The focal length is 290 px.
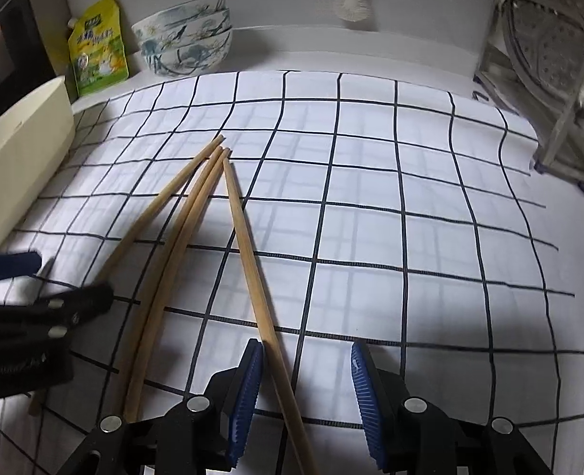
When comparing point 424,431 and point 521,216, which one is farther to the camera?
point 521,216

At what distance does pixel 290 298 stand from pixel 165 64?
31.1cm

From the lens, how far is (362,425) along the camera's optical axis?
3.94 inches

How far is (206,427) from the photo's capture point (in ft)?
0.213

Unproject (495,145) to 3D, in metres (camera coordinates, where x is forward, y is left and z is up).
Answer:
(0.197, -0.169, 0.086)

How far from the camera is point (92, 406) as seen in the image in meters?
0.107

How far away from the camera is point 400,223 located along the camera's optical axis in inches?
6.37

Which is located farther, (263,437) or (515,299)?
(515,299)

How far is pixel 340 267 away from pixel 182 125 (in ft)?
0.657

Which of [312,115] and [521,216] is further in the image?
[312,115]

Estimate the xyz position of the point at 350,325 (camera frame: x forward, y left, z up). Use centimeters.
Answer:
(12.8, -2.7, -4.0)

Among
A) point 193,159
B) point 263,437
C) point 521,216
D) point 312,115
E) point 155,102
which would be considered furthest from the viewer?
point 155,102

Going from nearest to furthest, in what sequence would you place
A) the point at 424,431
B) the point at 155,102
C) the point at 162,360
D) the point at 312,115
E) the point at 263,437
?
1. the point at 424,431
2. the point at 263,437
3. the point at 162,360
4. the point at 312,115
5. the point at 155,102

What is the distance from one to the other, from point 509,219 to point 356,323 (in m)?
0.134

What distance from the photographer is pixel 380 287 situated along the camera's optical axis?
13.8 cm

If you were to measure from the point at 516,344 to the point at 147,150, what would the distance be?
11.73 inches

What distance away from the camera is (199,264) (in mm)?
153

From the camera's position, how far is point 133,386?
0.112 meters

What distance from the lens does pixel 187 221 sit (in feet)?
0.557

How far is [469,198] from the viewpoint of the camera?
0.565 ft

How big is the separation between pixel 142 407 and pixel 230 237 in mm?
102

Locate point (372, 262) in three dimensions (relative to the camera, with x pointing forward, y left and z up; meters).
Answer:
(0.147, -0.041, -0.012)

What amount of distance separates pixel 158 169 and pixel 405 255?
186mm
